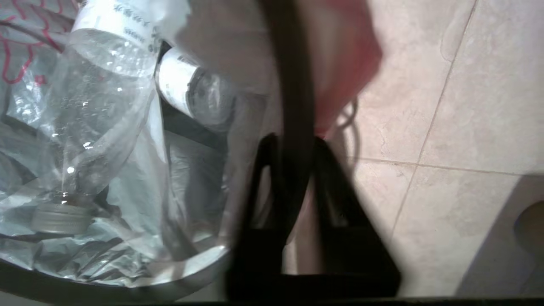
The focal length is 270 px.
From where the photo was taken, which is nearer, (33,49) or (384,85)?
(33,49)

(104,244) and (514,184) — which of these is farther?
(514,184)

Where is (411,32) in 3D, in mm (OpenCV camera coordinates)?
(179, -159, 354)

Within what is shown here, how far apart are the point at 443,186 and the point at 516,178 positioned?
11.8 centimetres

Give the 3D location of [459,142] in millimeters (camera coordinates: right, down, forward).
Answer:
(289, -18, 422)

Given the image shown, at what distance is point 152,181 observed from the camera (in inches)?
7.49

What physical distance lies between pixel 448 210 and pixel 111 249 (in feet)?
1.687

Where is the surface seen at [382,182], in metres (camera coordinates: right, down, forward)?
(0.182, 0.047, 0.455)

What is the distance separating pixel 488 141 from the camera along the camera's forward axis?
0.420 meters

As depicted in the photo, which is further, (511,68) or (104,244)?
(511,68)

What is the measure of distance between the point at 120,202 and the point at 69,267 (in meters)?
0.046

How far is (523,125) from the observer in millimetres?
408

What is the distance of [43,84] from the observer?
19.1 centimetres

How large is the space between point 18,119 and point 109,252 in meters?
0.110

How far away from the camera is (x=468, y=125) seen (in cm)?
40.9

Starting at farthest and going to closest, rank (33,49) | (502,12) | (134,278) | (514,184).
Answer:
(514,184) → (502,12) → (33,49) → (134,278)

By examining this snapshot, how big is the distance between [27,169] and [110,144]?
51 mm

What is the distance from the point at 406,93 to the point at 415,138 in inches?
2.95

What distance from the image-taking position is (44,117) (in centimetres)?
18.5

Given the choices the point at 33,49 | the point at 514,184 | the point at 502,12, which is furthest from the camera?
the point at 514,184

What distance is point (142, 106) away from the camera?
20.6 centimetres

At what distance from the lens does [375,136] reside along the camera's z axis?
1.378 feet

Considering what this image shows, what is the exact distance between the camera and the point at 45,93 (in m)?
0.190
